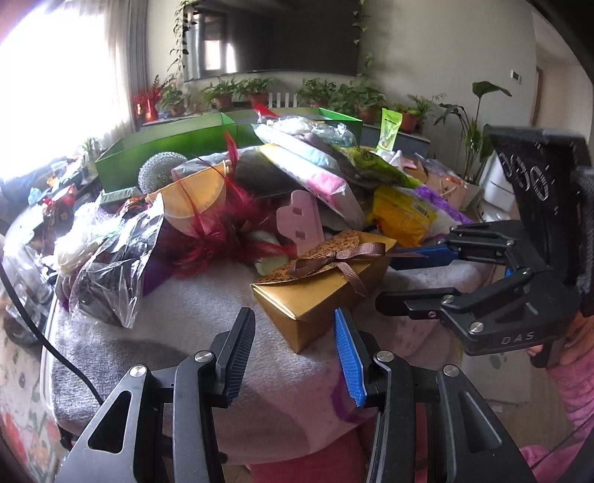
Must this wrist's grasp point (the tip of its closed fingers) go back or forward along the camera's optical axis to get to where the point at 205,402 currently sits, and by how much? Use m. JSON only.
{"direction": "back", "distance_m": 0.075}

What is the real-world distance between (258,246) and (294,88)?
183.9 centimetres

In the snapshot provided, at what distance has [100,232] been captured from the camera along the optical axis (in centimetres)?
14.1

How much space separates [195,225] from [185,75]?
2462 mm

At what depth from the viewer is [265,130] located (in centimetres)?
26.4

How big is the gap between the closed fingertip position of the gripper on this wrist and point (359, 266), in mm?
51

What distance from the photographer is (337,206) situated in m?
0.199

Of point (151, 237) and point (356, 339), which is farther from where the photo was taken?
point (151, 237)

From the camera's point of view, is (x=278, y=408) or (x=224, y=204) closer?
(x=278, y=408)

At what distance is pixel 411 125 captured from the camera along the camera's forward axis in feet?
4.027

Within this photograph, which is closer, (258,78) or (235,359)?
(235,359)

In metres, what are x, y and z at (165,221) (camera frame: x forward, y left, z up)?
(0.170, 0.110, 0.028)

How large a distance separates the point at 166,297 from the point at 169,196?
0.089 meters

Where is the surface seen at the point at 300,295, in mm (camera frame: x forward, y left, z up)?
(130, -3, -24)

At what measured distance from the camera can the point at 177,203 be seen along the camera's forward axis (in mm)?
178

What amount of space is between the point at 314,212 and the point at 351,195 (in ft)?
0.143

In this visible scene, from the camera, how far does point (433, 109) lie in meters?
1.195

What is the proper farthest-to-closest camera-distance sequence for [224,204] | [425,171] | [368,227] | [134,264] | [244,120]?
[425,171]
[244,120]
[368,227]
[224,204]
[134,264]

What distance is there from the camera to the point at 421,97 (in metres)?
1.192

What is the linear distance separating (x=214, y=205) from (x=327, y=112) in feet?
1.687

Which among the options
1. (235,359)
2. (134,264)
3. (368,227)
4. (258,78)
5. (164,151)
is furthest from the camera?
(258,78)

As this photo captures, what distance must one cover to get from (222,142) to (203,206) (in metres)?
0.237

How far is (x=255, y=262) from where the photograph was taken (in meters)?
0.183

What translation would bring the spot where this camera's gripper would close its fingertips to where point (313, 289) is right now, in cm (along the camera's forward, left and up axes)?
(0.2, -1.1, 1.4)

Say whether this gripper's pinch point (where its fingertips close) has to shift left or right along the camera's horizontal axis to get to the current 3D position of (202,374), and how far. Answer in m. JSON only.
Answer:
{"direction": "left", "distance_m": 0.031}

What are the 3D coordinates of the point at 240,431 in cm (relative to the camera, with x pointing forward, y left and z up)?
(11.1, 3.5, -11.3)

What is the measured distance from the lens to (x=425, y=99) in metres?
1.171
